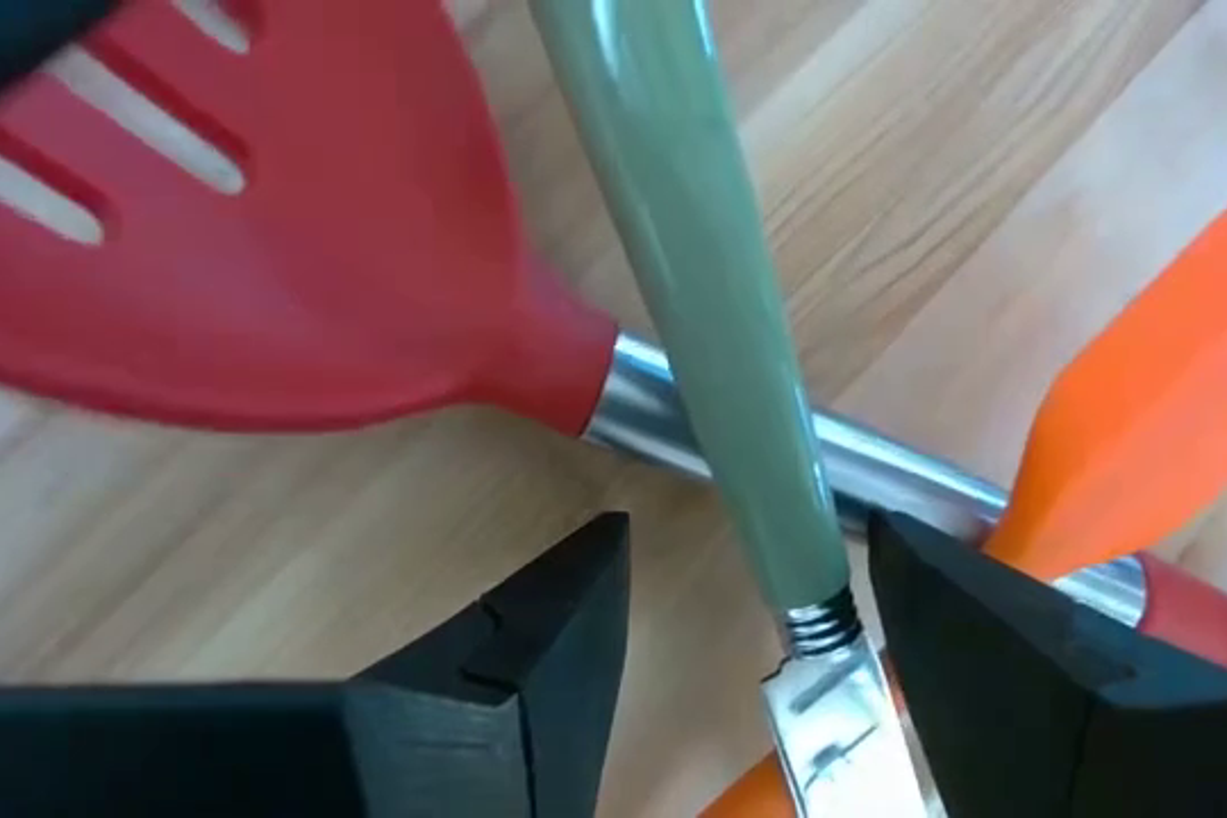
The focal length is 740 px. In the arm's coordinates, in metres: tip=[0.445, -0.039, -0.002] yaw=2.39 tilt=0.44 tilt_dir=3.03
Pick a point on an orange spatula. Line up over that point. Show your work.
Orange spatula: pixel (1178, 396)
Going straight down, the gripper lands at: (759, 545)
Gap right in the picture: about 0.056 m
Gap up in the picture: about 0.022 m
Picture right, in the arm's axes = (cos(yaw), sin(yaw)) = (cos(2.39), sin(2.39)) = (-0.731, 0.683)
Picture up, in the arm's axes = (-sin(yaw), cos(yaw)) = (-0.683, -0.731)
Move = gap right * picture right + gap up * picture up = 0.056 * (-0.731, 0.683) + 0.022 * (-0.683, -0.731) = (-0.056, 0.022) m
Target = tip + move = (0.445, -0.039) + (-0.056, 0.022) = (0.389, -0.017) m
Length of the move = sqrt((-0.056)^2 + 0.022^2) = 0.060 m
Lined up before the move (within 0.02 m)? 0.060 >= 0.02, so no
